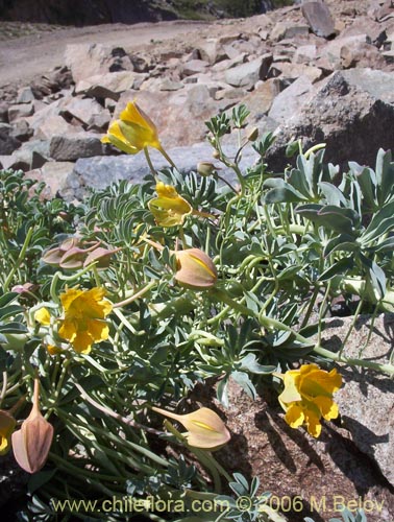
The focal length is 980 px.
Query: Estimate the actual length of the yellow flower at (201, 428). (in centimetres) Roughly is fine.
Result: 3 centimetres
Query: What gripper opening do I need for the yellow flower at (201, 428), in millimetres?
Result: 15 millimetres
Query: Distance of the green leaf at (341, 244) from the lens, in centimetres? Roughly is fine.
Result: 33 centimetres
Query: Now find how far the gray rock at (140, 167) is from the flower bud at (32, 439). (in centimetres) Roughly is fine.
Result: 46 centimetres
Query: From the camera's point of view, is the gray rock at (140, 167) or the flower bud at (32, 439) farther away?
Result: the gray rock
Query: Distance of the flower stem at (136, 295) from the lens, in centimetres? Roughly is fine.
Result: 36 centimetres
